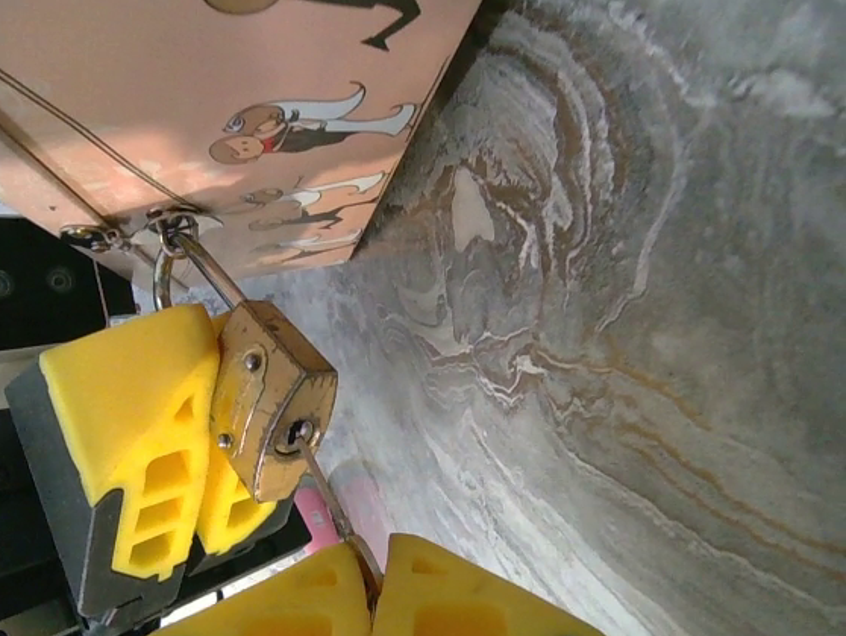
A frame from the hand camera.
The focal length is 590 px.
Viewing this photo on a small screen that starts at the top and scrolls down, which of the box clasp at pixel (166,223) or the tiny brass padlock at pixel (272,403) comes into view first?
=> The box clasp.
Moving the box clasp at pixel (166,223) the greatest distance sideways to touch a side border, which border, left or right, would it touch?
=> Right.
